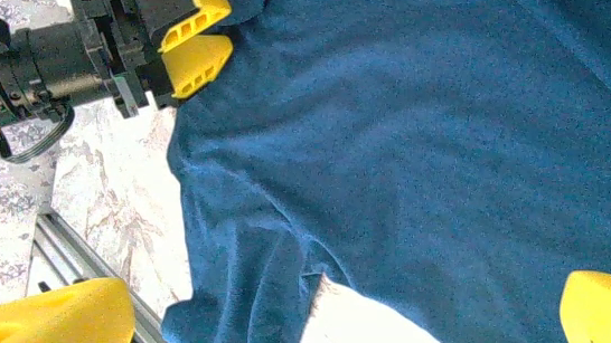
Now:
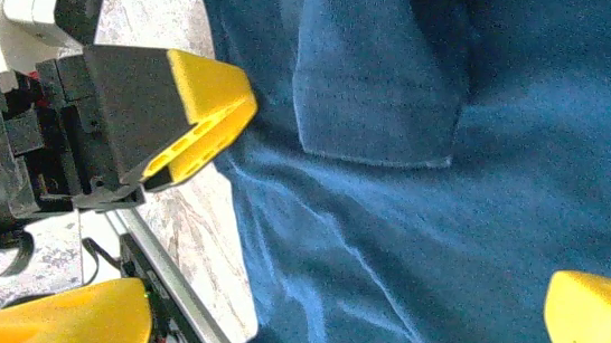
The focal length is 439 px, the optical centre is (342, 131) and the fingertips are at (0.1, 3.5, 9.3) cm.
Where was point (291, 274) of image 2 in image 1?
[218, 224]
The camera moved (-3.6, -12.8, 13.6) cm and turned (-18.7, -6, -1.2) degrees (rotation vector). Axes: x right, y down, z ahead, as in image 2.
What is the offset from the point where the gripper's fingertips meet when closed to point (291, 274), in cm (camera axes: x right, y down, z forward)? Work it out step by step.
Same point in image 1: (218, 224)
Lens distortion: small
With the camera's turn undone = (218, 224) rotated by (18.7, 6, 1.2) degrees = (268, 76)
Disparity in y = 76 − 274 = -198 px
Pixels from centre = 76 − 131 = -55 px
Depth = (focal length × move down − pixels from centre × move ahead) / disparity = (439 × (-12.8) − (-55) × 13.6) / (-198) = (-5619.2 − (-748)) / (-198) = -4871.2 / (-198) = 24.6 cm
Right of the camera = (x − centre x) × depth / focal length = (291 − 342) × 24.6 / 439 = -2.9 cm
Down from the camera = (y − centre y) × depth / focal length = (274 − 131) × 24.6 / 439 = 8.0 cm
From the fingertips = (right, down, depth) − fingertips = (-2.9, 8.0, 24.6) − (0.1, 3.5, 9.3) = (-3.0, 4.5, 15.3) cm
Is that point where the fingertips would close? no
